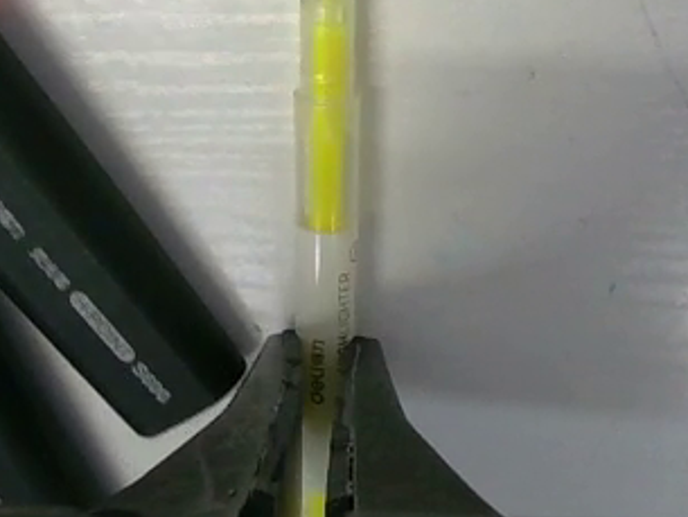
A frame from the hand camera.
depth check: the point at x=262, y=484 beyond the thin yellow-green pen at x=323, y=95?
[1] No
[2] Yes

[1] No

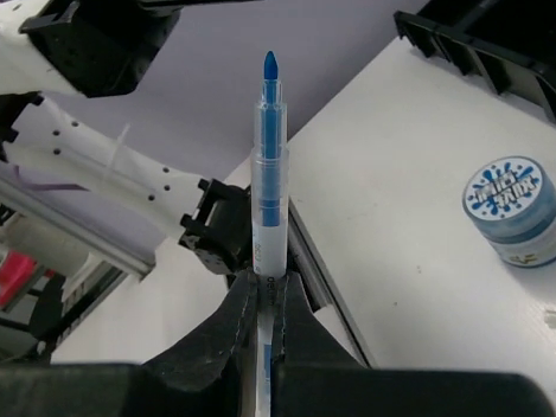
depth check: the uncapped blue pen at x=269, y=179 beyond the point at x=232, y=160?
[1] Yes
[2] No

[2] No

